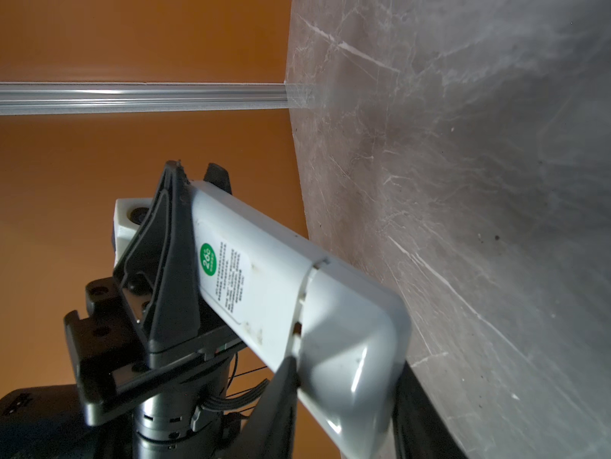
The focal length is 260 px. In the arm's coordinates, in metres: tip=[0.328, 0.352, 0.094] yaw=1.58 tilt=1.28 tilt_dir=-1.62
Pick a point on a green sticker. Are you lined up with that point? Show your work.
Green sticker: at (209, 262)
Where the gripper would land, going straight down: (341, 369)
Offset right in the image ≈ -0.057 m
Offset up in the image ≈ 0.019 m
Image right, in the arm's axes = (cos(yaw), sin(yaw)) = (cos(1.58), sin(1.58)) = (-0.009, 1.000)
Image up, in the arm's axes = (-sin(yaw), cos(yaw)) = (-1.000, -0.009)
Move = offset right * image right + offset up * image up = -0.057 * (-0.009, 1.000) + 0.019 * (-1.000, -0.009) = (-0.018, -0.057) m
New position = tip + move = (0.328, 0.352) + (-0.018, -0.057) = (0.310, 0.295) m
Distance to move = sqrt((-0.018)^2 + (-0.057)^2) = 0.060 m
Lined up (within 0.02 m)? 0.060 >= 0.02, so no
